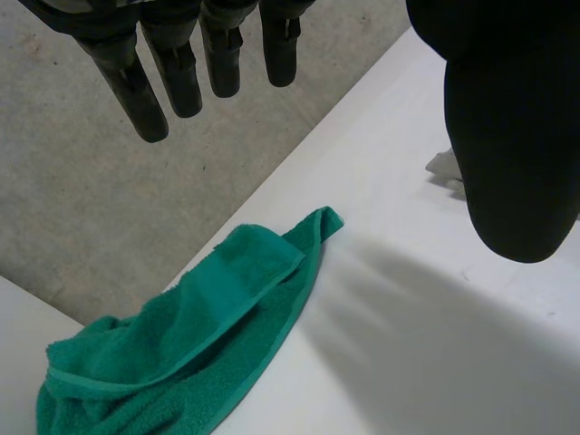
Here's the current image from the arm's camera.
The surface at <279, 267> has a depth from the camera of 34 centimeters.
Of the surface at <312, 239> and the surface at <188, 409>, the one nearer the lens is the surface at <188, 409>.
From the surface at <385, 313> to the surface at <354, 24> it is 63 centimeters.
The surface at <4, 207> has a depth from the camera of 57 centimeters.
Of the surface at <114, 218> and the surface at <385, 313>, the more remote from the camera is the surface at <114, 218>.
